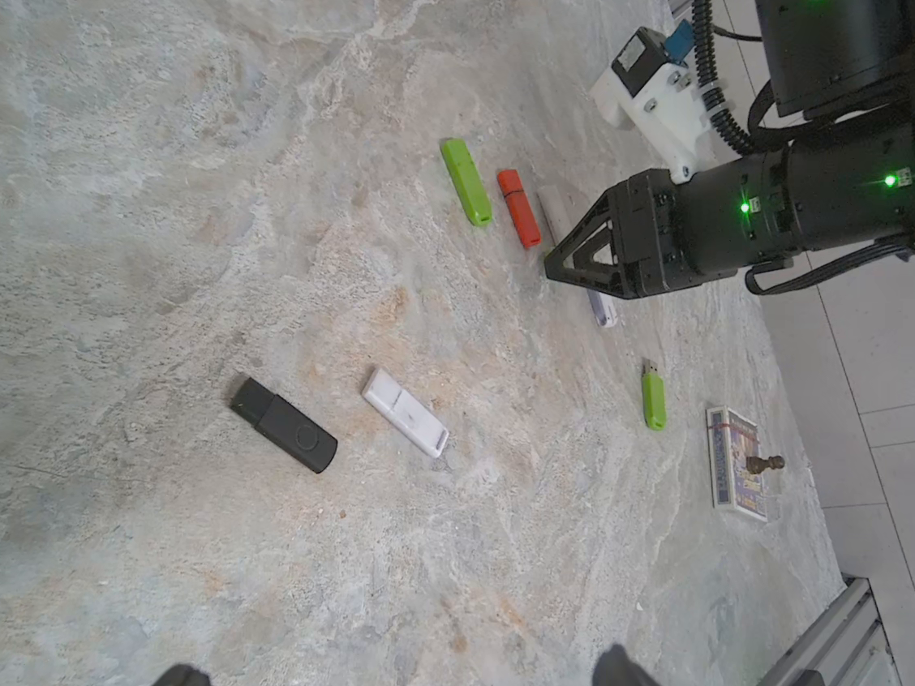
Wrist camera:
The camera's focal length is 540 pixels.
Prompt: Should the TCP slide left or right to align with the capped green drive at (466, 182)?
Response: Right, judging by the image.

Prompt: What left-right shift would put the TCP in line with the red drive at (517, 207)?
Response: Maybe 79 millimeters right.

Prompt: How far in the gripper's pointing direction does the capped green drive at (466, 182) lie beyond the fingertips?
Response: 312 millimeters.

Prompt: The black drive at (284, 426), left of the hand or right of it?
Response: The answer is left.

Prompt: Tell me whether the jaws would still fall short of the red drive at (517, 207) once pushed 800 millimeters along their axis. Answer yes or no.
Response: no

Prompt: What depth would a depth sensor at the camera report for the black drive at (284, 426)?
Response: The depth is 247 millimeters.

Prompt: Teleop question: on the wrist feed, do I drive up or down to aim at the capped green drive at (466, 182)?
Response: Up.

